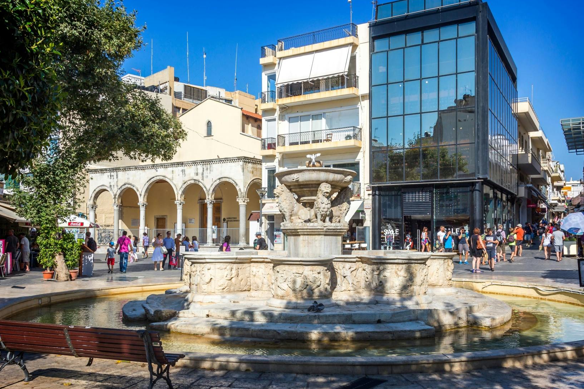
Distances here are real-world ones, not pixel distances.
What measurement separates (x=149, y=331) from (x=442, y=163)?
934 inches

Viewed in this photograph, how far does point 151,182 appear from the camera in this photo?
121ft

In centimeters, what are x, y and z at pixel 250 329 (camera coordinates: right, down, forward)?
(-61, 199, 734)

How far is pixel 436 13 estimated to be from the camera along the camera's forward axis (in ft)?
87.7

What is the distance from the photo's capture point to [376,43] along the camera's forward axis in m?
28.7

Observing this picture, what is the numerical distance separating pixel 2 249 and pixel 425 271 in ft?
51.1

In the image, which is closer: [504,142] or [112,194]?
[504,142]

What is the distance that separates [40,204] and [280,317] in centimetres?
1051

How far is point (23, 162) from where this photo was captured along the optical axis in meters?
6.23

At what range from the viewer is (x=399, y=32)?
1098 inches

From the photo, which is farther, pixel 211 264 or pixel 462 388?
pixel 211 264

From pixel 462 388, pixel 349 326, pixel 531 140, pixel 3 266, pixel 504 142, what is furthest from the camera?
pixel 531 140

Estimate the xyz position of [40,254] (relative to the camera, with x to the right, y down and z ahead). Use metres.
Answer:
(-7.82, 1.87, 15.70)

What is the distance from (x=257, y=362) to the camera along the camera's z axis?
551 centimetres

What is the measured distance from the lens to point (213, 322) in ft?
25.7

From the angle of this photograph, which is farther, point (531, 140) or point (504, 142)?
point (531, 140)

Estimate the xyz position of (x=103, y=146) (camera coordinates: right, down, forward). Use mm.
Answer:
(-6422, -1640, 17277)

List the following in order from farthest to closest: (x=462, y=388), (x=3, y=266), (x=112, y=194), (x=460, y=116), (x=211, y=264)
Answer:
(x=112, y=194) > (x=460, y=116) > (x=3, y=266) > (x=211, y=264) > (x=462, y=388)

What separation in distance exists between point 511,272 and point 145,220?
29.4m

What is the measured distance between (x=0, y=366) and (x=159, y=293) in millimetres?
7904

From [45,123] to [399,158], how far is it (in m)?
23.3

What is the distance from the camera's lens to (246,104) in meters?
48.2

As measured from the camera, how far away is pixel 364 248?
2355cm
